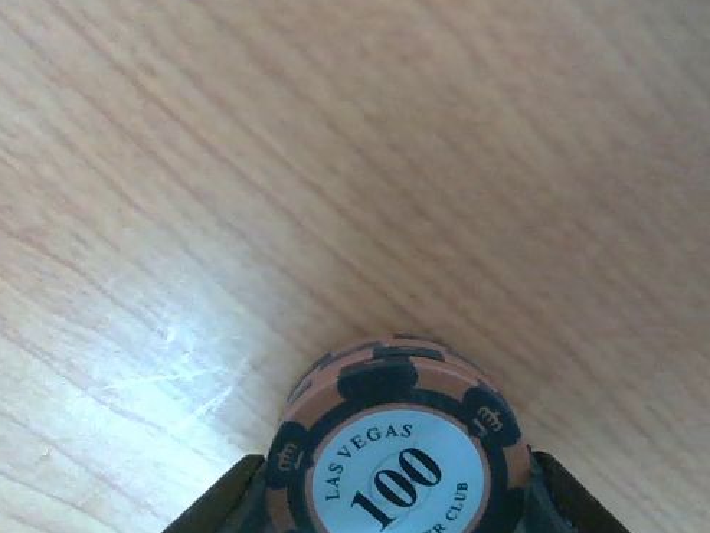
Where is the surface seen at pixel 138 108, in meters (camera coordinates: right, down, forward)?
(-0.035, -0.025, 0.093)

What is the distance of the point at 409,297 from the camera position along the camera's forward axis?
9.7 cm

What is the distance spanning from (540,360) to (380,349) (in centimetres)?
3.2

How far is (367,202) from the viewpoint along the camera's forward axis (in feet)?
0.309

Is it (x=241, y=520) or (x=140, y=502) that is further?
(x=140, y=502)

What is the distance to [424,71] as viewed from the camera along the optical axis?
89 mm

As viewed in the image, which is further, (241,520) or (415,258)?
(415,258)

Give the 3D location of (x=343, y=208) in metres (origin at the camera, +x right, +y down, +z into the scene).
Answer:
(-0.002, -0.010, 0.095)

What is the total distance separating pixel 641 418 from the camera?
99mm

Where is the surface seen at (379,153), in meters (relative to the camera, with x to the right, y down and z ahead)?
(0.004, -0.018, 0.092)

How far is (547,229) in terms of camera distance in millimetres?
93

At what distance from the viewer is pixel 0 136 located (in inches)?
3.74

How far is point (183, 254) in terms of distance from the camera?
3.84 inches

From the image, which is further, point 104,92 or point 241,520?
point 104,92

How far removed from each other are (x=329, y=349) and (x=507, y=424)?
0.112 ft

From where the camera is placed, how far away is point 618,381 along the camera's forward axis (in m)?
0.098

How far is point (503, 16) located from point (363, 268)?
1.80 inches

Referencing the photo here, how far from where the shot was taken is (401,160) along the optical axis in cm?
9.2

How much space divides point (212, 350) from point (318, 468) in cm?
3.1

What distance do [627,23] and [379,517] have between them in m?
0.085

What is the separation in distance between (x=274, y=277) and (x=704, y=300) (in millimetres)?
75
